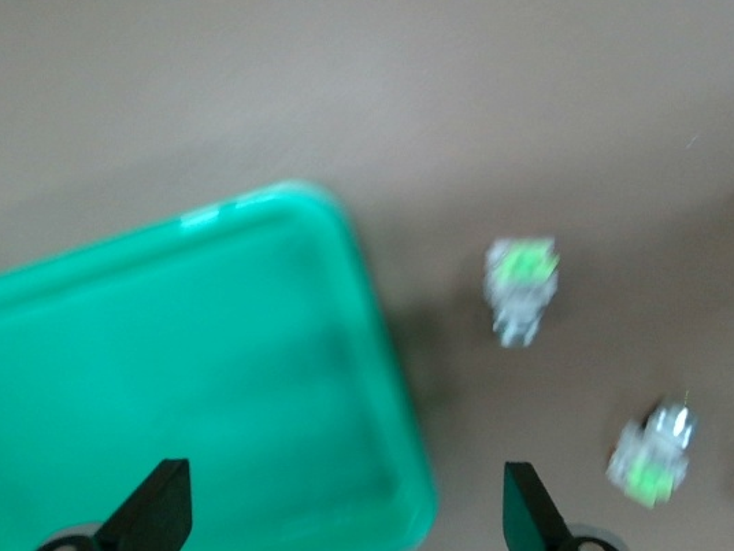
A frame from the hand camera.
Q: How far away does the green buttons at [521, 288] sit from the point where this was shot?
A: 13.5 inches
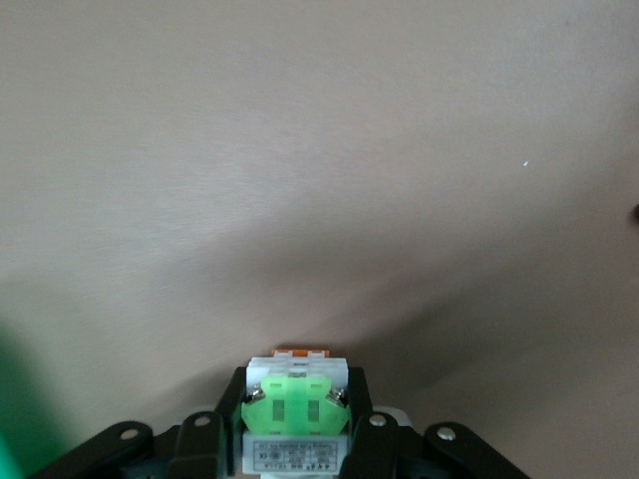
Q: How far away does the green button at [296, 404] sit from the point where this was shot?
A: 5.4 inches
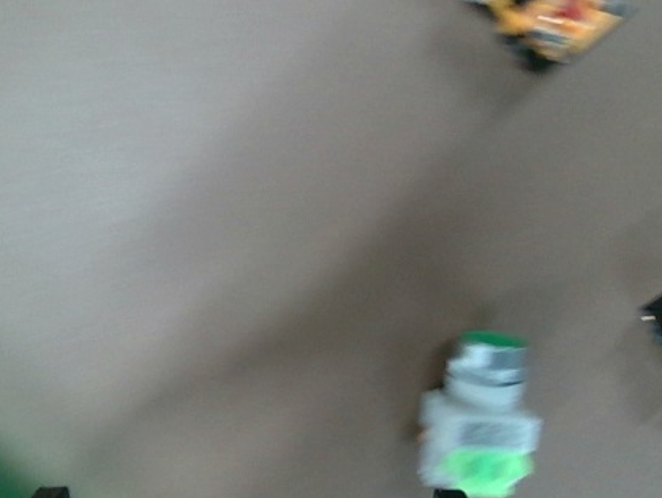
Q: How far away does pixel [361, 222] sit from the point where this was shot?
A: 9.9 inches
